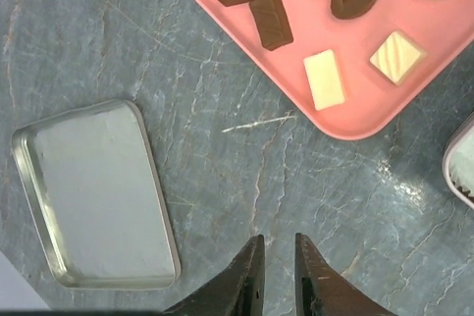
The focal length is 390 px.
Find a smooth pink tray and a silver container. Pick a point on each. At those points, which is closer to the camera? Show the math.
Smooth pink tray: pixel (442, 26), depth ≈ 23.7 cm
Silver container: pixel (84, 160), depth ≈ 39.1 cm
Comparison: 23.7 < 39.1
Closer to the camera: smooth pink tray
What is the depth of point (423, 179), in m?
0.267
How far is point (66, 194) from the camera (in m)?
0.415
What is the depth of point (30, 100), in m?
0.404
